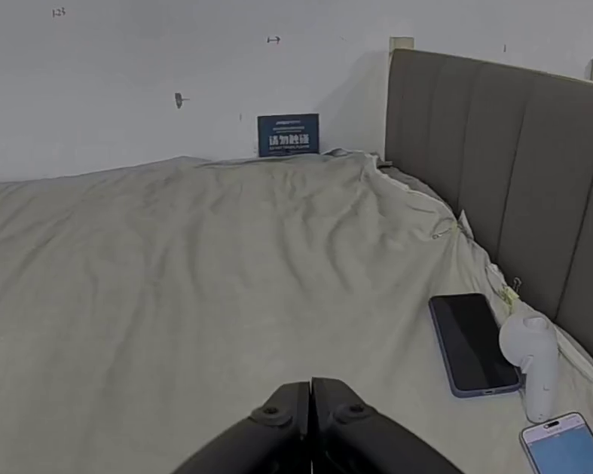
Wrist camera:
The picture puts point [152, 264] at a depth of 67.2 cm.
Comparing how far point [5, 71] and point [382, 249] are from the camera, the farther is point [5, 71].
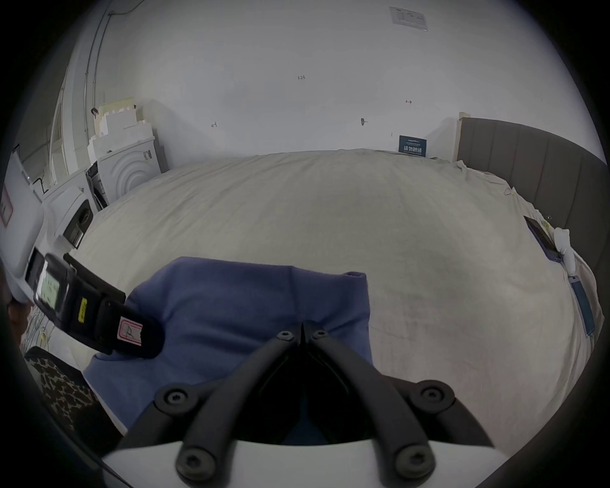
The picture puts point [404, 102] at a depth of 71.3 cm.
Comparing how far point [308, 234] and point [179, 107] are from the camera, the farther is point [179, 107].
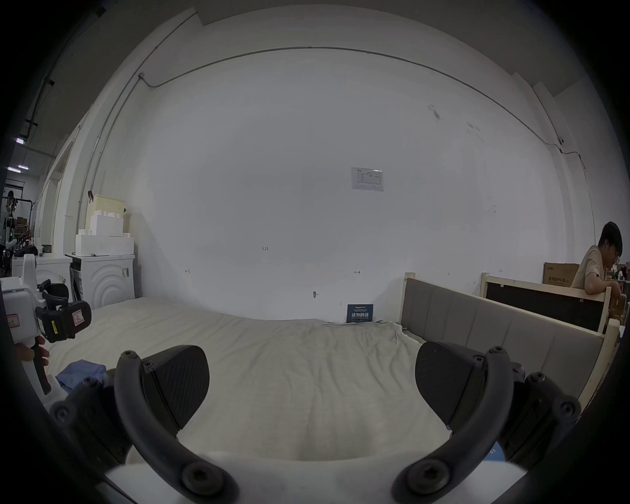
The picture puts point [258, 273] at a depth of 121.5 cm.
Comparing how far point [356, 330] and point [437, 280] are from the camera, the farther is point [437, 280].
